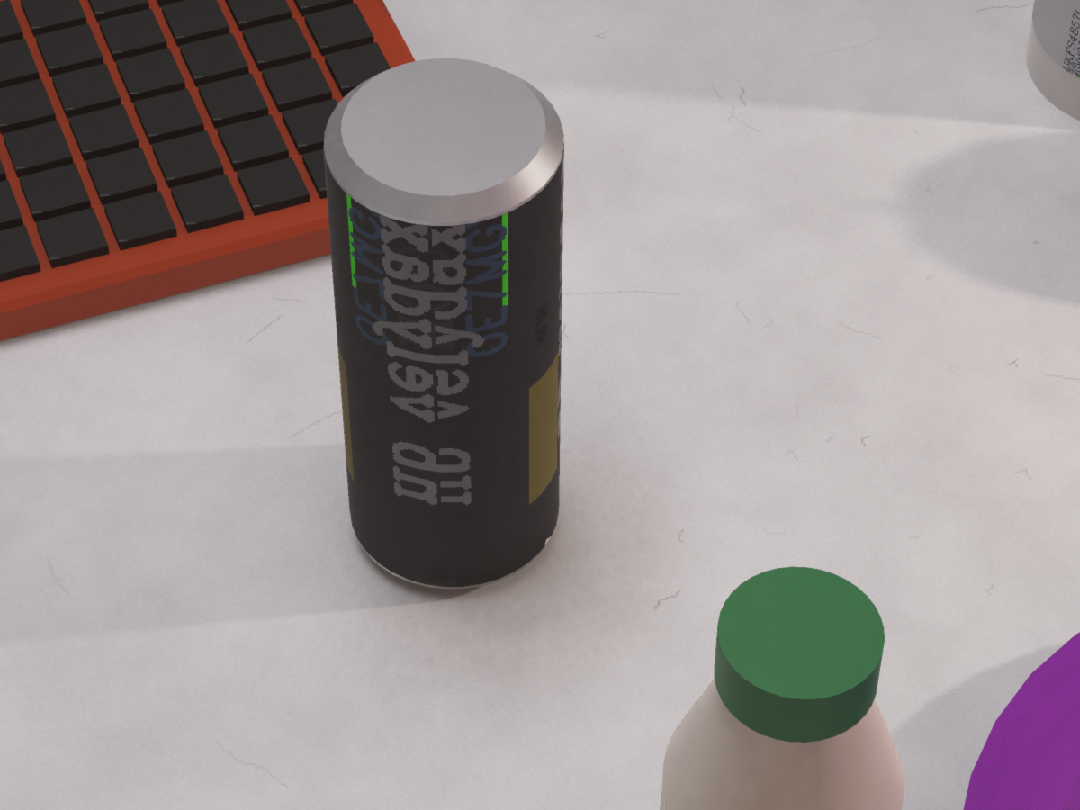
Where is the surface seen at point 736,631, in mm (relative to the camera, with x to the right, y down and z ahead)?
(35, 41, 500)

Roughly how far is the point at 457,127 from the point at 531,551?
0.419 feet

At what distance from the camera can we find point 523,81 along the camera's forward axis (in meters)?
0.623

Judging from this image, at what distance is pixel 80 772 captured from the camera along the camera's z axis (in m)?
0.657

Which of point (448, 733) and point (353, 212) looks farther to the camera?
point (448, 733)

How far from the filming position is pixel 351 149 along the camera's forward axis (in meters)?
0.606

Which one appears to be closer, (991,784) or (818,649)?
(818,649)

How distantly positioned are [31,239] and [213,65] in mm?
82

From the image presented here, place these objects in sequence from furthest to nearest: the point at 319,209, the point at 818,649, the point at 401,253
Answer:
the point at 319,209 → the point at 401,253 → the point at 818,649

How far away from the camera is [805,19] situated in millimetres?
843

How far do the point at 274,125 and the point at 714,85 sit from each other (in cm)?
13.3

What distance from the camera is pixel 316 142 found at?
0.780 metres

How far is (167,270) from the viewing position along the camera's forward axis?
29.65 inches

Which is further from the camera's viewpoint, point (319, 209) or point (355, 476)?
point (319, 209)

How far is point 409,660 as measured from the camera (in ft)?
2.230

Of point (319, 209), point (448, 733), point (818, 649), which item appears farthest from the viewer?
point (319, 209)

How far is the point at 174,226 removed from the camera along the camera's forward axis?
29.81 inches

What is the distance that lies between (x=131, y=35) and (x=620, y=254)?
16.0 centimetres

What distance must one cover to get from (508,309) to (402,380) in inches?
1.27

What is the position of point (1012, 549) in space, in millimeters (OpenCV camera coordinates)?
(119, 37, 704)

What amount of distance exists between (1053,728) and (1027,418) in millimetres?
113

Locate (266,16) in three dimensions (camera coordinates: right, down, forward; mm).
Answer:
(-80, -114, 816)

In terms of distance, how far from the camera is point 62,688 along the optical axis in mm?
674
